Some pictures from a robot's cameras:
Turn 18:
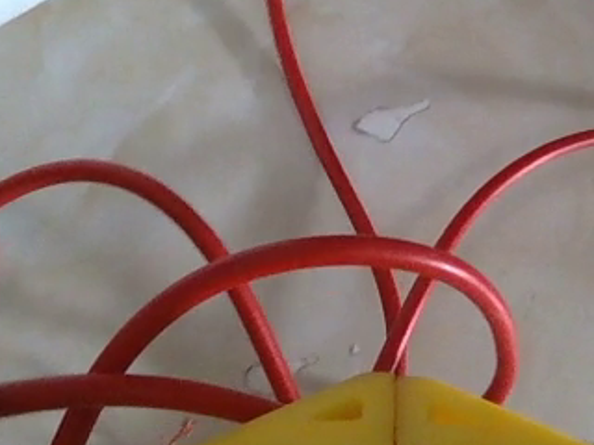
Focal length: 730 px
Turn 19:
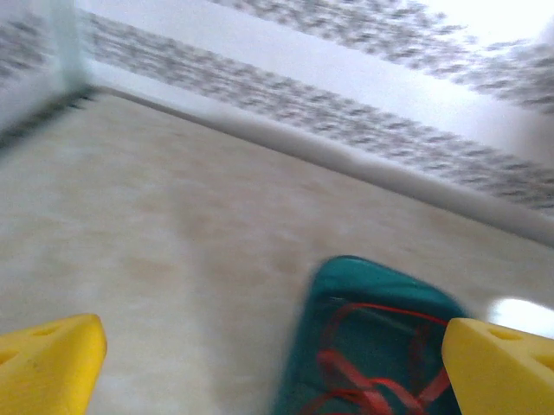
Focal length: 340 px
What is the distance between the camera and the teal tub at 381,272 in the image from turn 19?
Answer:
roughly 32.5 cm
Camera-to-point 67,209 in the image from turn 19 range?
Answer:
roughly 36.9 cm
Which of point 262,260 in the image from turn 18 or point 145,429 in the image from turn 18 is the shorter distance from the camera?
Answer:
point 262,260 in the image from turn 18
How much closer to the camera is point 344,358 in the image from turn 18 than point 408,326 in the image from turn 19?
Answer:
22.0 cm
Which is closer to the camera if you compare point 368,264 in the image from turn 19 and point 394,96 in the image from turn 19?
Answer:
point 368,264 in the image from turn 19
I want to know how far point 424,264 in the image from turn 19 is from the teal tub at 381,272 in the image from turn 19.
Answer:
roughly 14.4 cm
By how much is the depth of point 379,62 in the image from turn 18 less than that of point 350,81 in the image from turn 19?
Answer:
31.7 cm
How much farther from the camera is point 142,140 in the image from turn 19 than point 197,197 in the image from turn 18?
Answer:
34.4 cm
